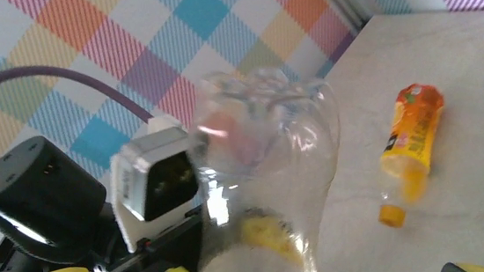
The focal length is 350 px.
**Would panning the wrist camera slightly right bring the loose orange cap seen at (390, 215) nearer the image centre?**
yes

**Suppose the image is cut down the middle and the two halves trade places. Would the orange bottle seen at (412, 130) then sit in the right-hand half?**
no

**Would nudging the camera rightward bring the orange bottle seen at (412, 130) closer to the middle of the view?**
yes

